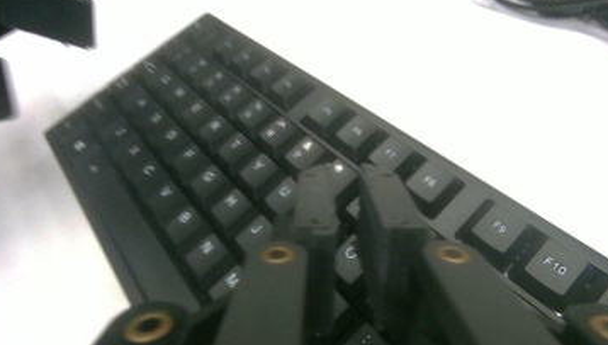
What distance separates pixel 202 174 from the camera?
0.168 metres

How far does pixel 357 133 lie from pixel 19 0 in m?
0.161

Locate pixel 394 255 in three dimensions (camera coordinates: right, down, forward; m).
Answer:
(0.018, 0.017, 0.075)

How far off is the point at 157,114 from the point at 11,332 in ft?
0.397

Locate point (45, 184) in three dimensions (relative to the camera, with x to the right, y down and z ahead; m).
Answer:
(-0.153, 0.007, 0.220)

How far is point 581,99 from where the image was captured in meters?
0.166

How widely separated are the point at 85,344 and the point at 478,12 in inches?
10.42

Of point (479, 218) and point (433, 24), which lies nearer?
point (479, 218)

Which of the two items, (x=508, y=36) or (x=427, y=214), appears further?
(x=508, y=36)

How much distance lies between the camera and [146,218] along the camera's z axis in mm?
168

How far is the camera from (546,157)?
0.155m

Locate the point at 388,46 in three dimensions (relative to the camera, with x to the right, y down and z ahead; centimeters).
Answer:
(5.0, -7.4, 21.7)

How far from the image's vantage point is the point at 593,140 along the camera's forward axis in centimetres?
15.4

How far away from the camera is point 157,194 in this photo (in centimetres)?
16.9

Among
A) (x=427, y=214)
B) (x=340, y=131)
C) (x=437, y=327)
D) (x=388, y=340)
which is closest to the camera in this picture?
(x=437, y=327)

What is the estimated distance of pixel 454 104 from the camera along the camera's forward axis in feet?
0.598

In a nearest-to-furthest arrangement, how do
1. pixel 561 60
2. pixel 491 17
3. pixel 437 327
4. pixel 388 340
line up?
pixel 437 327 → pixel 388 340 → pixel 561 60 → pixel 491 17

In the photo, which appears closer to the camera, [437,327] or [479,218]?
[437,327]

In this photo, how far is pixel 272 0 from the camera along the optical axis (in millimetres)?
274

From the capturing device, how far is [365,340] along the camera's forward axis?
0.114 m

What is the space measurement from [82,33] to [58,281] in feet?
0.393

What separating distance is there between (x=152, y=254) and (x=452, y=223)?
0.391 ft
